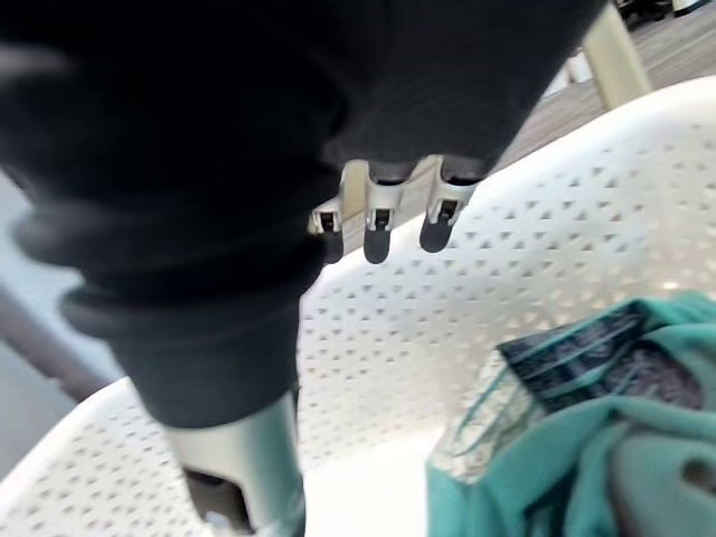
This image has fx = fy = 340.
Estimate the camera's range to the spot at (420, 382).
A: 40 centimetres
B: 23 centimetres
B

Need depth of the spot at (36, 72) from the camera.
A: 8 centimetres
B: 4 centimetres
B

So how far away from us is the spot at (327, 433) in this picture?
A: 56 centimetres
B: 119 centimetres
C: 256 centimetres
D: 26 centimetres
D

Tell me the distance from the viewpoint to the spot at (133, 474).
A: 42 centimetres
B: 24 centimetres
B

